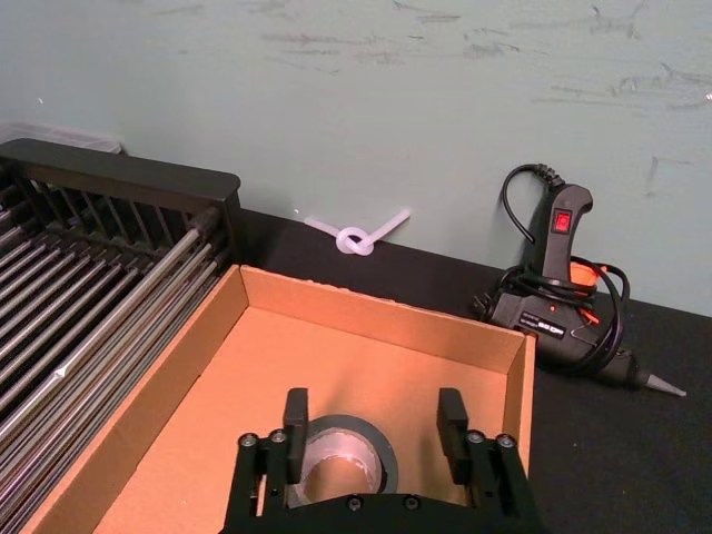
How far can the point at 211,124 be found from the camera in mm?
373

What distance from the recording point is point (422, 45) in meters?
0.266

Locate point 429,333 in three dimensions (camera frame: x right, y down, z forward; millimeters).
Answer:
(46, 38, 282)

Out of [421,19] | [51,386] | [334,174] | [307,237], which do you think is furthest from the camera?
[307,237]

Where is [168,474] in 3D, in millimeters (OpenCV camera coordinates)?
(-104, 110, 238)

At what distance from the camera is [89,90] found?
1.323 feet

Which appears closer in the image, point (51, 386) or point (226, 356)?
point (51, 386)

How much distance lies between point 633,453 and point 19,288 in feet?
1.431

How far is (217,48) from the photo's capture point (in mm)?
322

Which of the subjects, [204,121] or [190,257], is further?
[204,121]

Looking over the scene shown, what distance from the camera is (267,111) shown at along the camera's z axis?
1.122 ft

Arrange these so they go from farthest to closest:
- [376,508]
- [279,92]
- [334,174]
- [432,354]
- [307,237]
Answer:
[307,237] > [334,174] > [279,92] > [432,354] > [376,508]

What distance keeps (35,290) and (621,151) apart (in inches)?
16.61

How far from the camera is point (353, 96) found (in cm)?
30.6

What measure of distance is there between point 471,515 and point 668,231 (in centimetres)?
25.5

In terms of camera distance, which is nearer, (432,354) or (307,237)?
(432,354)

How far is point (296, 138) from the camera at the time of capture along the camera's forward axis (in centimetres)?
34.8

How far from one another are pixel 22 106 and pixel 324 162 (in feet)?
1.157

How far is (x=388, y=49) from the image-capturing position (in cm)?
27.6

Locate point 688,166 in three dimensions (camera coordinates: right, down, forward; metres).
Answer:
(0.192, -0.063, 0.253)

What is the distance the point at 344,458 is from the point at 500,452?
11.5cm

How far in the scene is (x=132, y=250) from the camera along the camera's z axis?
354mm

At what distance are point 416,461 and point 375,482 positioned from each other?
0.095 feet
